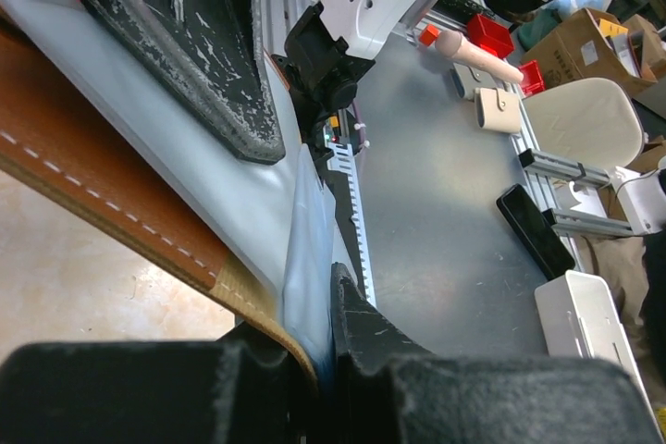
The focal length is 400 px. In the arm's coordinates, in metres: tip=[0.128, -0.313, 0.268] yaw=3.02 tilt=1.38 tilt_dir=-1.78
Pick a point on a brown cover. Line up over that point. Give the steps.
Brown cover: pixel (3, 104)
Going straight down, the gripper lands at: (198, 368)
Offset right in the image ≈ -0.083 m
Offset up in the image ≈ -0.011 m (as if seen from straight overhead; perspective puts the point's pixel above the landing spot)
Image right, in the arm's axes = (cos(yaw), sin(yaw)) = (cos(3.02), sin(3.02)) = (-0.993, 0.121)
Image up, in the arm's axes = (-sin(yaw), cos(yaw)) = (-0.121, -0.993)
Move = offset right × image right + offset up × image up = -0.083 × (-0.993, 0.121) + (-0.011) × (-0.121, -0.993) = (0.084, 0.001) m
Goal = tip + move = (0.128, -0.313) + (0.084, 0.001) = (0.212, -0.312) m
Length of the move = √(0.084² + 0.001²) = 0.084 m
Lined up to begin with (within 0.02 m)? 0.084 ≥ 0.02, so no
